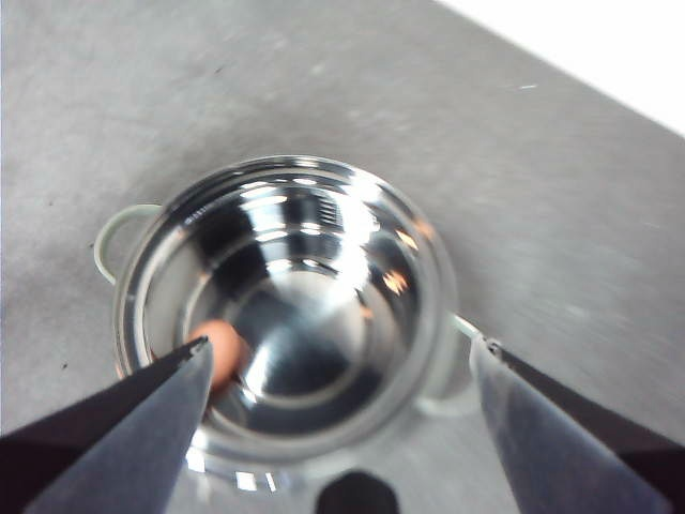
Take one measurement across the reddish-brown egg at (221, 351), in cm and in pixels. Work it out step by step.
Physical size ≈ 5.0 cm
Opposite edges: (208, 321), (233, 376)
Size in the image = √((233 − 208)² + (376 − 321)²) = 60 px
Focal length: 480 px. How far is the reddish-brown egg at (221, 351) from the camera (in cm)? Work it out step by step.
Distance = focal length × physical size ÷ size in the image = 480 × 5.0 ÷ 60 = 40.0 cm
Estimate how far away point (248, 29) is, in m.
0.61
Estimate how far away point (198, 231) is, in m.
0.37
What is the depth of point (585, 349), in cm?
46.1
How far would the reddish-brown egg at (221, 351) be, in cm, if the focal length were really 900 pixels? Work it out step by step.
Distance = focal length × physical size ÷ size in the image = 900 × 5.0 ÷ 60 = 75.0 cm
